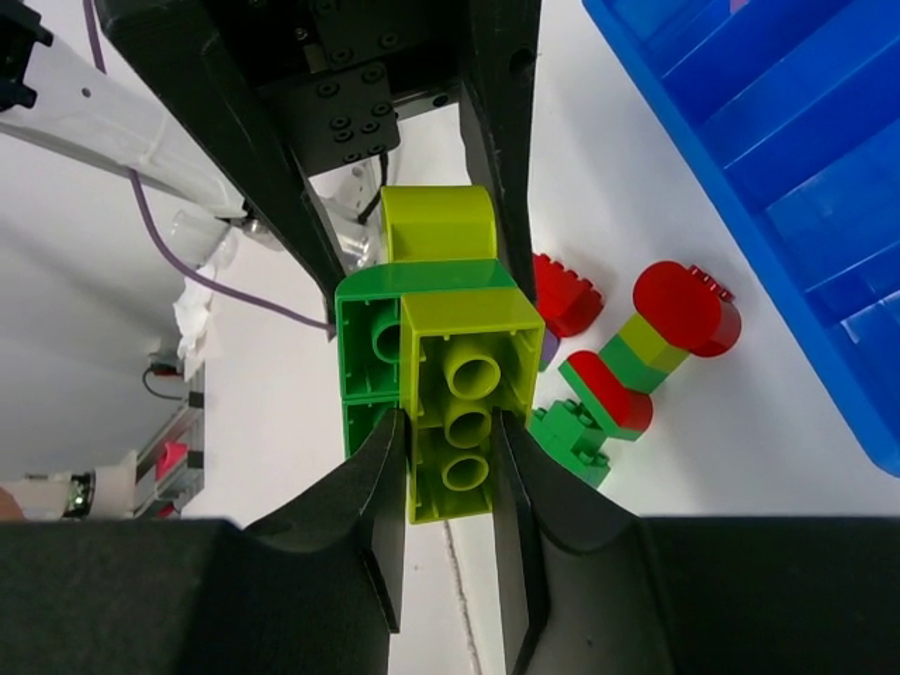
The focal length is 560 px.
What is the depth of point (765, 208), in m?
0.323
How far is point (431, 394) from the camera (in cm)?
13.9
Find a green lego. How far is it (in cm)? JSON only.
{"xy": [470, 343], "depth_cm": 13.0}
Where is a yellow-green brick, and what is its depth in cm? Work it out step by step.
Pixel: (432, 224)
Edge pixels: (384, 225), (493, 221)
Apparent size = sqrt((493 - 384)**2 + (225 - 221)**2) = 109 px
Real size ~ 3.1 cm
Depth = focal length * real size / apparent size = 560 * 3.1 / 109 = 15.9 cm
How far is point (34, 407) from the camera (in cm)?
146.3
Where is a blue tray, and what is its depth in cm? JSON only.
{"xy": [774, 94], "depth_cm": 33.6}
